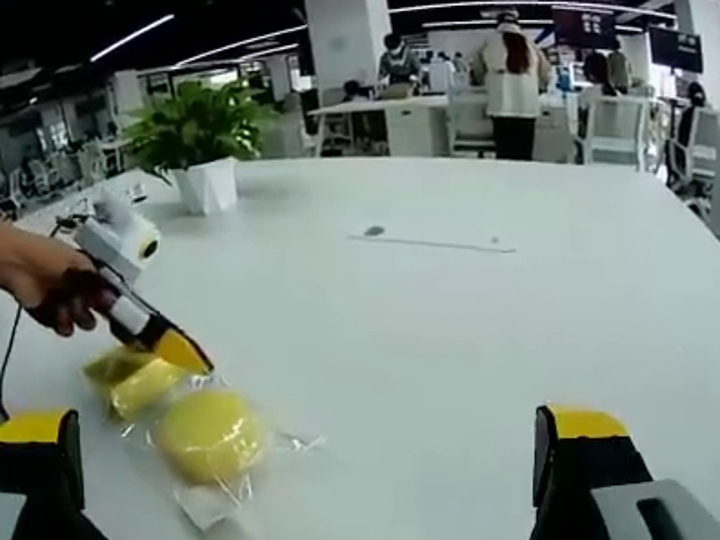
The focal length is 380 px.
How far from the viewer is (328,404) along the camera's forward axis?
33.8cm

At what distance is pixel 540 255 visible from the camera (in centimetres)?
54.0

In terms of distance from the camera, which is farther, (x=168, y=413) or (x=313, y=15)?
(x=313, y=15)

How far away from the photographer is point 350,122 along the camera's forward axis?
3858 millimetres

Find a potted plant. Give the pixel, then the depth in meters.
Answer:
[200, 144], 0.770 meters

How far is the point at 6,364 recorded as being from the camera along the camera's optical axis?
1.222ft

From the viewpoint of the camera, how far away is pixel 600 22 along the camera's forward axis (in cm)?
219.6

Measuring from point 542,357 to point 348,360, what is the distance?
0.669ft

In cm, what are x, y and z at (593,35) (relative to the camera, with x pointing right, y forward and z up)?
(201.2, 227.6, 183.7)

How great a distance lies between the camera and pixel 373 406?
1.091 ft

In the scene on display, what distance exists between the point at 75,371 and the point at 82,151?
6083 millimetres

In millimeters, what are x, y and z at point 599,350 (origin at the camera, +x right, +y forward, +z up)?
(259, 348, -88)

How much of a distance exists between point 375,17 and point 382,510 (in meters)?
6.334

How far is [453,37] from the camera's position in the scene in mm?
5906

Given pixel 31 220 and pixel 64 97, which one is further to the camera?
pixel 64 97

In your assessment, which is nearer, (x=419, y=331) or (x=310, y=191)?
(x=419, y=331)

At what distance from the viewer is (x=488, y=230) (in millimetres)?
637

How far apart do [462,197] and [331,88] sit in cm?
538.2
